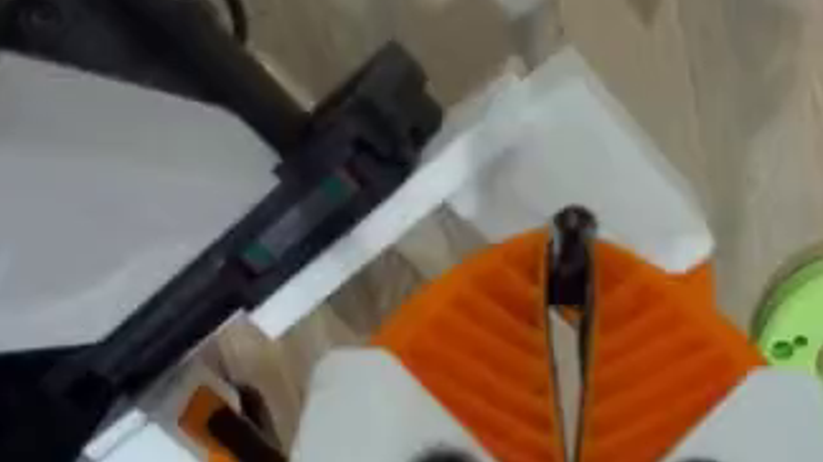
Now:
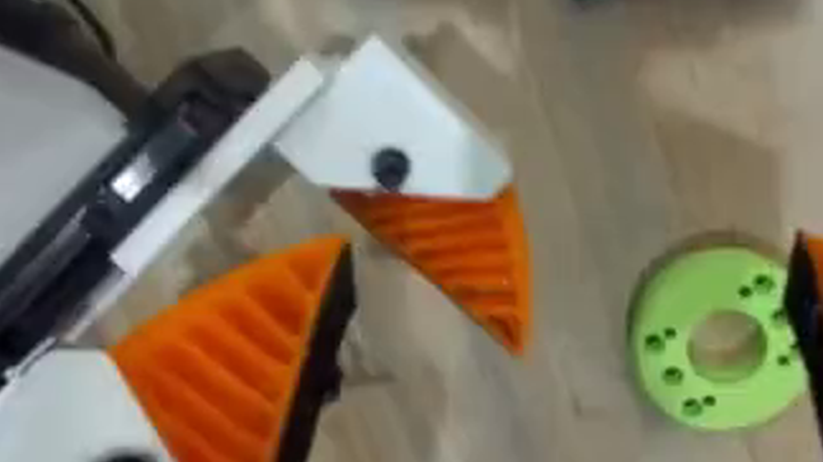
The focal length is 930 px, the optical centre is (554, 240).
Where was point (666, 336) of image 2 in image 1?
[796, 343]
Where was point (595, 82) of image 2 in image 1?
[753, 58]
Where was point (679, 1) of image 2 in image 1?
out of view
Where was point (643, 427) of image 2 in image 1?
hidden
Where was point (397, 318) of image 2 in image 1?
hidden
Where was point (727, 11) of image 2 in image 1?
out of view
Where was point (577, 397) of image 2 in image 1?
hidden
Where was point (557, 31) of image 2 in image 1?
out of view
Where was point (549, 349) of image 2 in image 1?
hidden
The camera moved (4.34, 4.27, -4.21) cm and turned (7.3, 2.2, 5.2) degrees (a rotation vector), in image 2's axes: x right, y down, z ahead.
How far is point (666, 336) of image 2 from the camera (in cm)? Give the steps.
Match in image 1: (796, 343)
Lens distortion: small
Without the rotation = (796, 343) rotated by (-7.3, -2.2, -5.2) degrees = (777, 442)
Disparity in x = 777 - 666 = 111 px
Pixels from centre = 777 - 554 = 223 px
Depth = (focal length · move right - pixels from centre · move ahead) / disparity = (930 · 4.34 - 223 · (-4.21)) / 111 = (4036.2 - (-938.83)) / 111 = 4975.03 / 111 = 44.8 cm
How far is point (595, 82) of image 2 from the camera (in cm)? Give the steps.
Match in image 1: (753, 58)
Lens distortion: small
Without the rotation = (753, 58) rotated by (-7.3, -2.2, -5.2) degrees = (701, 164)
Disparity in x = 701 - 595 = 106 px
Pixels from centre = 701 - 554 = 147 px
Depth = (focal length · move right - pixels from centre · move ahead) / disparity = (930 · 4.34 - 147 · (-4.21)) / 106 = (4036.2 - (-618.87)) / 106 = 4655.07 / 106 = 43.9 cm
